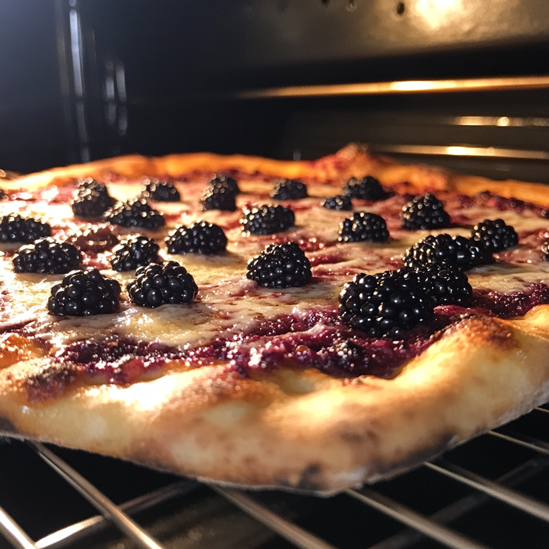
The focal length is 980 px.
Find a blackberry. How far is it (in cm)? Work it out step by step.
Position in the image: (385, 303)
Edges: (340, 302), (432, 304)
Apparent size = sqrt((432 - 340)^2 + (304 - 302)^2) = 92 px
Physical size: about 2.6 cm
Depth = focal length * physical size / apparent size = 980 * 2.6 / 92 = 27.7 cm
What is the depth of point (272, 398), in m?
0.241
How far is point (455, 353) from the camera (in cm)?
25.6
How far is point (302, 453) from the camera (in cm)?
22.4
